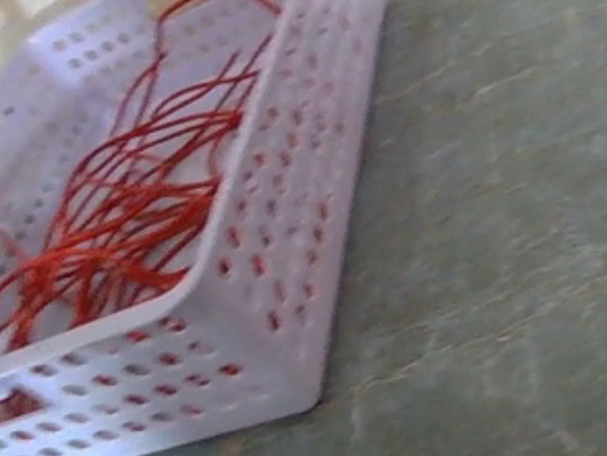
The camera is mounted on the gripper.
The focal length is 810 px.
Input: Is the point at <34, 202> in front of the point at <143, 204>, as seen from the camera?
Output: No
Input: Could you tell me how far apart the point at <405, 322> and the point at <34, 202> really are in inches? Tell me briefly.
Output: About 12.7 inches.
Input: I'd like the distance from the camera to the point at <322, 175>. (in inches) Tell me briefly.
Output: Its depth is about 14.3 inches.
Input: Which lies at the greater depth: the point at <531, 361> or the point at <492, 229>? Tell me briefly.
Output: The point at <492, 229> is farther.
Input: Can you tell how far the point at <233, 353> is from the camera in inches? Tell me briefly.
Output: 11.1 inches from the camera.
Input: Depth reading at the point at <405, 322> in inches? Tell me briefly.
Output: 12.4 inches from the camera.
